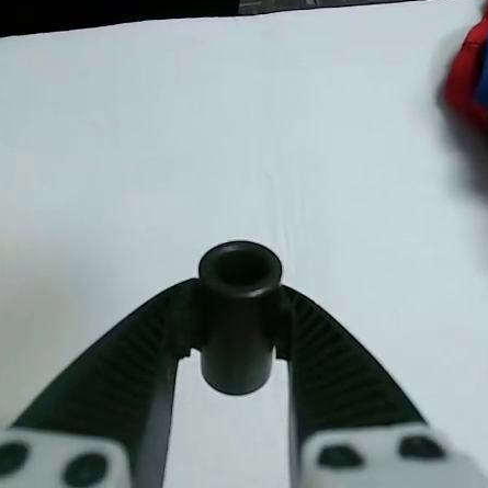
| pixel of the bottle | Can't see any bottle |
| pixel of the black sleeve | (239, 345) |
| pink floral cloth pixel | Can't see any pink floral cloth |
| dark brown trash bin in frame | No |
